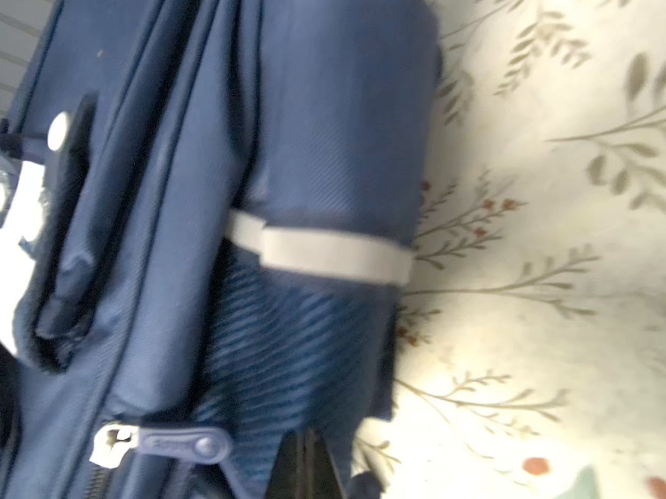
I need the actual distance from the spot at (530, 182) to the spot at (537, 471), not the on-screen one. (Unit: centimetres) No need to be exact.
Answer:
Around 9 centimetres.
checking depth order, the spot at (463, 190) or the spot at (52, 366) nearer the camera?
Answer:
It's the spot at (52, 366).
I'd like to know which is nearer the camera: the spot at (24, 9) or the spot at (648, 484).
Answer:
Pretty sure it's the spot at (648, 484).
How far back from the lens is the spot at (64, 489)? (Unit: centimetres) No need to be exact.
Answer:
11 centimetres from the camera.
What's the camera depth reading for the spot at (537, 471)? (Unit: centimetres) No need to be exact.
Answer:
It's roughly 13 centimetres from the lens.
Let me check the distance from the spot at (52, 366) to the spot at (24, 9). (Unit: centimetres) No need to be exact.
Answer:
Approximately 49 centimetres.
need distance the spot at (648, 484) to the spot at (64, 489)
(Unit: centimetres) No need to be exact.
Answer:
Straight line: 17 centimetres.
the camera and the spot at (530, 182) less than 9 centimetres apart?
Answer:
no
